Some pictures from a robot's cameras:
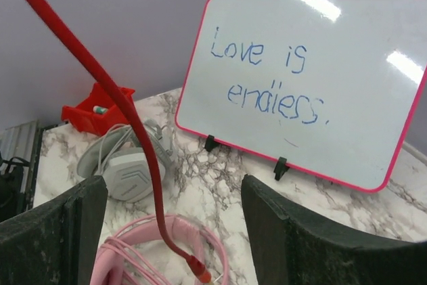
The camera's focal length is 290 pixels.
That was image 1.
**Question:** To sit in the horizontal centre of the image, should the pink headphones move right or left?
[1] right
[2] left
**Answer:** 1

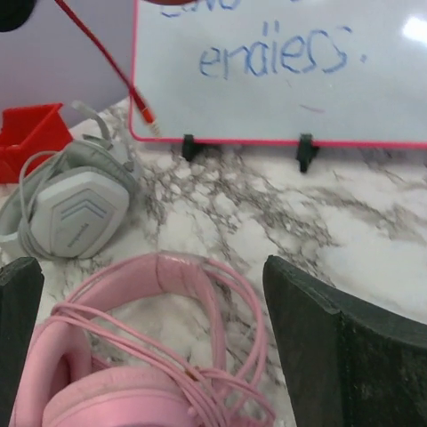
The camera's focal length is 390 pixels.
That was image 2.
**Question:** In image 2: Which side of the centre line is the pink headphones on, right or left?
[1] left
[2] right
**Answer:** 1

